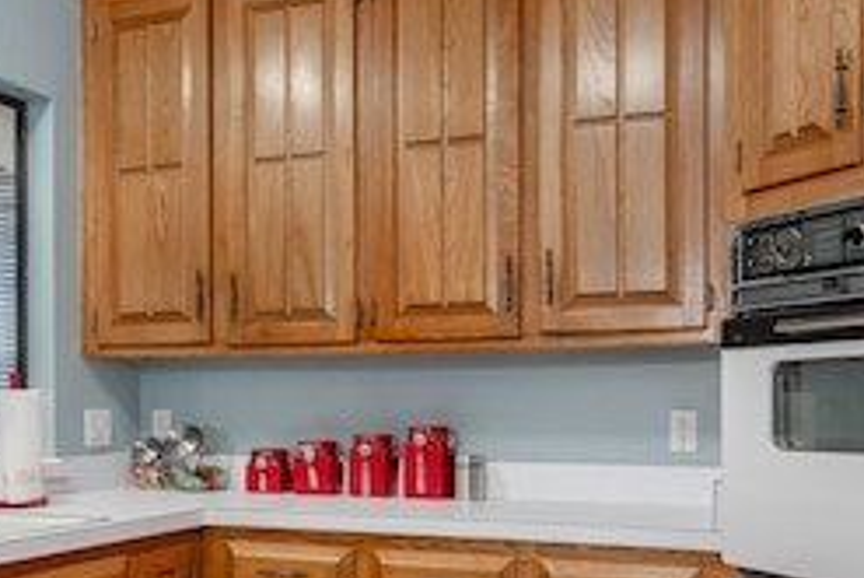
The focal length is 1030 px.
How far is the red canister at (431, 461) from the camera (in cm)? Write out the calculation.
Opposite edges: (428, 422), (428, 500)
Actual size ≈ 21.8 cm
Apparent size = 500 − 422 = 78 px
Distance = focal length × actual size ÷ apparent size = 1030 × 21.8 ÷ 78 = 287.9 cm
